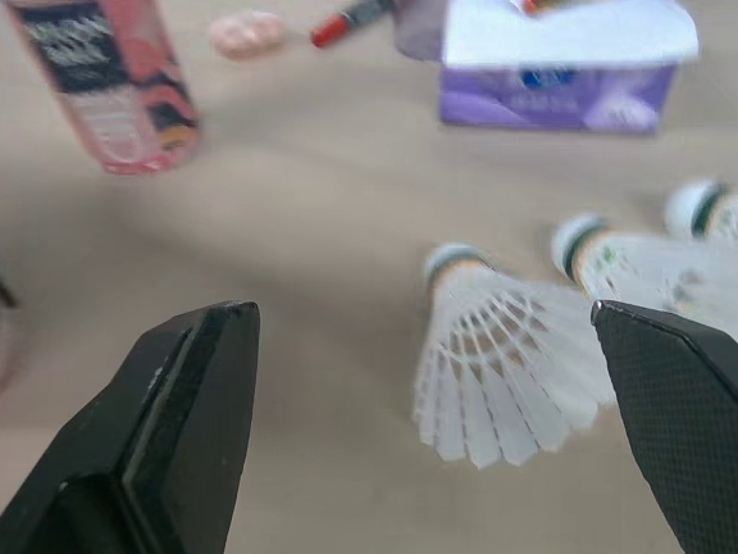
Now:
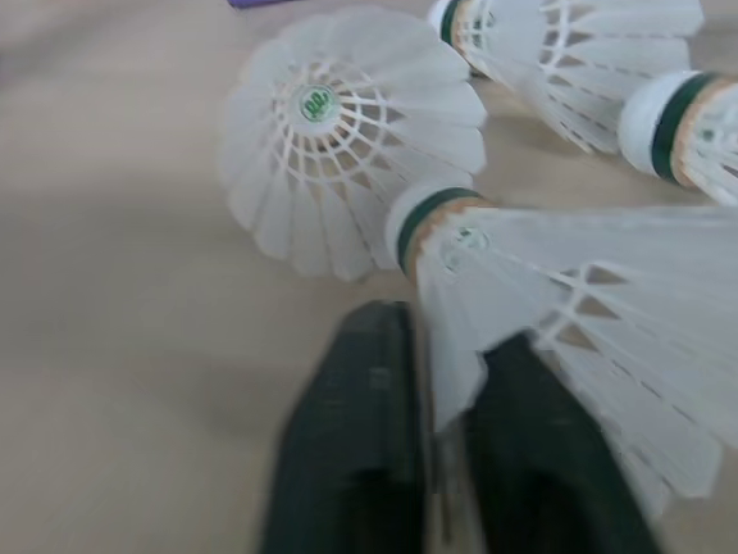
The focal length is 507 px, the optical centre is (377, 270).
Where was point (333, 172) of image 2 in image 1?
hidden
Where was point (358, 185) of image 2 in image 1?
hidden
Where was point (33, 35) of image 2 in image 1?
[231, 101]
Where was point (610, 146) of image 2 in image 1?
out of view
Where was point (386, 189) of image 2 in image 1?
hidden
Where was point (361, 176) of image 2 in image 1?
hidden
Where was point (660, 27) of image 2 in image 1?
out of view
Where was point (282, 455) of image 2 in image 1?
on the gripper
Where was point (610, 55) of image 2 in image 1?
out of view
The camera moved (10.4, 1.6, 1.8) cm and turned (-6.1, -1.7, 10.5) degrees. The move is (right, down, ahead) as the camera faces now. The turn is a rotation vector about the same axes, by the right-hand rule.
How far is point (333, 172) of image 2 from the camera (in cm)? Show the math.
Match in image 1: hidden, so can't triangulate
Estimated depth ~ 13.5 cm
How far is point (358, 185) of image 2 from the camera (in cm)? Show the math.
Match in image 1: hidden, so can't triangulate
Estimated depth ~ 13.5 cm
